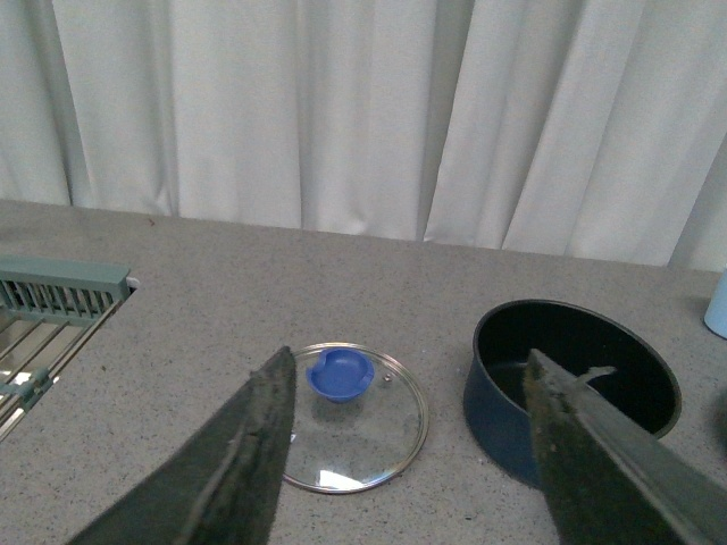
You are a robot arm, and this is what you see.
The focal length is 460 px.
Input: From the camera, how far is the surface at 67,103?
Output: Close to 26.8 in.
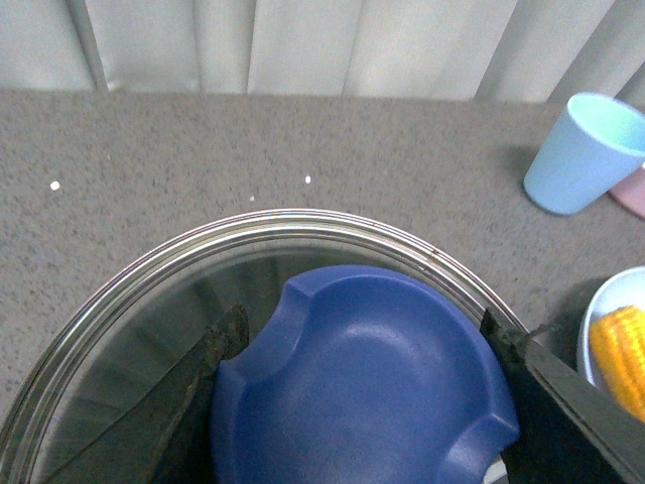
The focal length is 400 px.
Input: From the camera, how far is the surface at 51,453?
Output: Close to 4.4 in.
